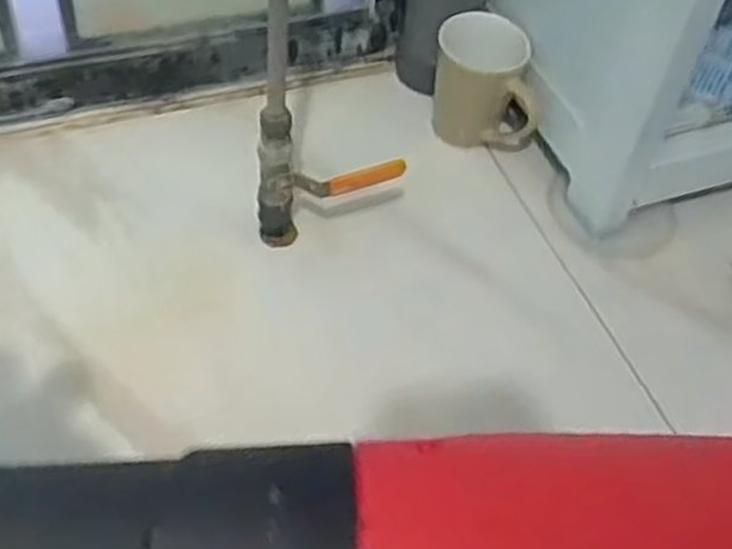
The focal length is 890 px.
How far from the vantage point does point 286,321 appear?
682mm

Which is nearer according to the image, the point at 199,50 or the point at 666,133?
the point at 666,133

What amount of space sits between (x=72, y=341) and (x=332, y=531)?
0.55 meters

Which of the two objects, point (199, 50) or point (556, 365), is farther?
point (199, 50)

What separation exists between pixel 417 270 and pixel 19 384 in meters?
0.31

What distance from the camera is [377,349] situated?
0.67 meters

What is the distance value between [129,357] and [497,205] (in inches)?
13.34

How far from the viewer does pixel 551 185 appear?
31.02 inches

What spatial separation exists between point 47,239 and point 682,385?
50.3 centimetres

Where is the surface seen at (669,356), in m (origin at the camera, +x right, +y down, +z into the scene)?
(0.228, 0.061, 0.683)

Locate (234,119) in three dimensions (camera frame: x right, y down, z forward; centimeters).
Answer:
(-12.2, -14.3, 80.1)

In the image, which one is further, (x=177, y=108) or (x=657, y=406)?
(x=177, y=108)

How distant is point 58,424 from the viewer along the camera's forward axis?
619 mm

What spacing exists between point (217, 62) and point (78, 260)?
0.22m

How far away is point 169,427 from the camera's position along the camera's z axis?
619 millimetres

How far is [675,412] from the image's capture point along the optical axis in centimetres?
65.9

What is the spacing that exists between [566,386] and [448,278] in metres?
0.13

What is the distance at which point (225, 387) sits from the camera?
24.92 inches

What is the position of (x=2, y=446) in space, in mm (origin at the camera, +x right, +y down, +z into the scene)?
(-246, 116, 606)

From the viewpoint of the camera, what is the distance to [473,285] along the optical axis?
711mm

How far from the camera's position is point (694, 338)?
0.70 m
